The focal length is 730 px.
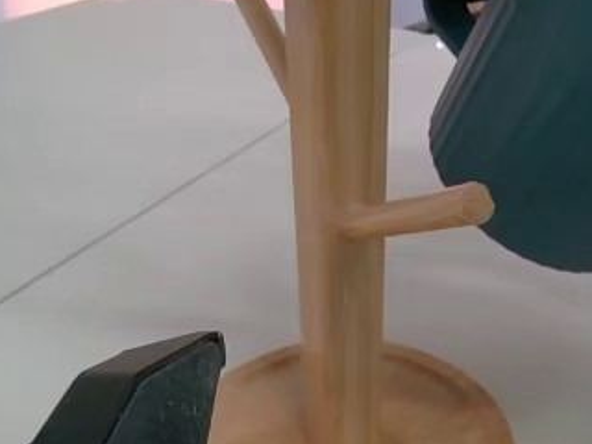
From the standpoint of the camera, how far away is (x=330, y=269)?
0.702ft

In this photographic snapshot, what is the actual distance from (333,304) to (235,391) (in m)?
0.089

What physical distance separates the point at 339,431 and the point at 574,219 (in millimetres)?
107

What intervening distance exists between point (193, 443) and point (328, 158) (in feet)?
0.391

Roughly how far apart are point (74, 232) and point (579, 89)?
327 mm

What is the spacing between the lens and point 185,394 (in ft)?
0.288

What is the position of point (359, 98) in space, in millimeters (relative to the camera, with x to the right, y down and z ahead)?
(17, -31, 193)

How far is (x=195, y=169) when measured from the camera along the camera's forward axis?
0.498 metres

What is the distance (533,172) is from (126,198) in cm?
31.7

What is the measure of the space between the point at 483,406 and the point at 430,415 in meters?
0.022

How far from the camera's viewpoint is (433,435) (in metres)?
0.269

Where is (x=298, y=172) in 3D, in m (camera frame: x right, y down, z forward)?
(0.001, -0.013, 0.208)

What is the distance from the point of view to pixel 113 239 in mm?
423

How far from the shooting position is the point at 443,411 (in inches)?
10.99

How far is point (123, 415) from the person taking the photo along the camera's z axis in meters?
0.072

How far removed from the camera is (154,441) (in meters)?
0.077

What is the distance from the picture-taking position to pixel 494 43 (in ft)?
0.630

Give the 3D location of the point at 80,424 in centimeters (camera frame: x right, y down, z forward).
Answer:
(-2.0, 1.9, 7.1)
